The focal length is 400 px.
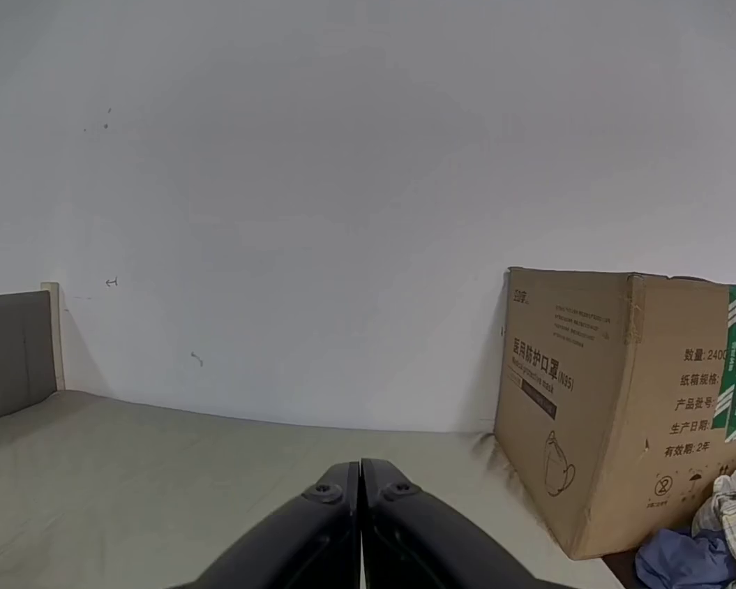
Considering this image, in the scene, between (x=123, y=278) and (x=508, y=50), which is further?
(x=123, y=278)

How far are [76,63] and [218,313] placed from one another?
1.17 meters

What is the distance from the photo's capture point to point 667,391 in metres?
0.50

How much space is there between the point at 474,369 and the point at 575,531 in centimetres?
61.4

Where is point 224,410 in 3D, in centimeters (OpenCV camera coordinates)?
(-44.8, 36.4, 115.9)

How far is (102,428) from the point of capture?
0.91 meters

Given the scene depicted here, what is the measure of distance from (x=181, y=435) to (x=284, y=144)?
0.87m

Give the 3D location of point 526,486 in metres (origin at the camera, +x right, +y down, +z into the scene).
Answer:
(0.363, 0.441, 0.797)

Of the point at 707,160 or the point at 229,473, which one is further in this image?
the point at 707,160

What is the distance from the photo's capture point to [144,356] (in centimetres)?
115.8

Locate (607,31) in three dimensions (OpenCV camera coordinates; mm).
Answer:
(838, -921, 1022)

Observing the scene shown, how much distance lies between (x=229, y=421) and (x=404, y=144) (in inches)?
37.98

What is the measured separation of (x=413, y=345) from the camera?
3.705ft

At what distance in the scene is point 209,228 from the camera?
3.687ft

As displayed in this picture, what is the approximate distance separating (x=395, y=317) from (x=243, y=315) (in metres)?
0.45

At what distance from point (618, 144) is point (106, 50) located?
1837mm

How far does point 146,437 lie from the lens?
90.9 centimetres

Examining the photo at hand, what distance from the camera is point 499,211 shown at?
1.09 m

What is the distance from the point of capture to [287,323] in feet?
3.73

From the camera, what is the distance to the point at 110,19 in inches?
42.46
